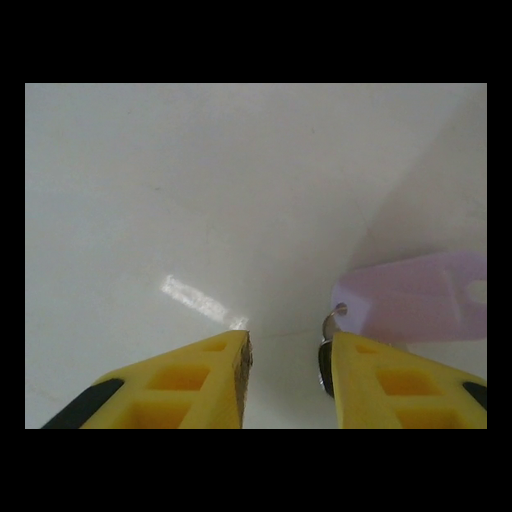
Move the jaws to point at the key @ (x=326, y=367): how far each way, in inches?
right: 0.5 and down: 0.6
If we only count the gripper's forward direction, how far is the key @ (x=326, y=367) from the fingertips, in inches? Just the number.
0.2
